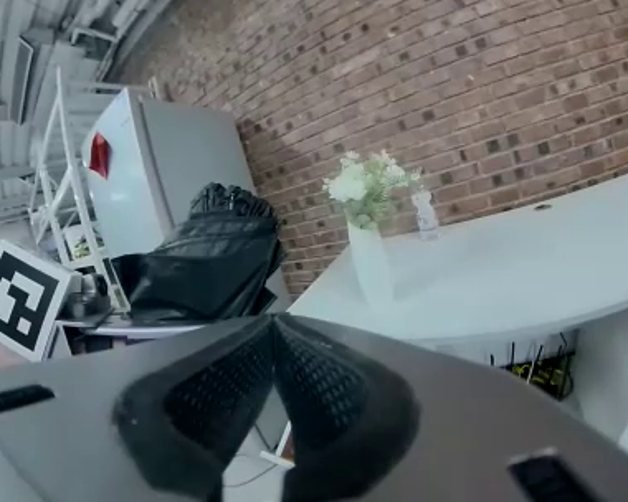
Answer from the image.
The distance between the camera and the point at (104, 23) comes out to 86.1 cm.
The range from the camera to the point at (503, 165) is 74.5 cm.
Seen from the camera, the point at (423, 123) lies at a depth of 79.2 cm.
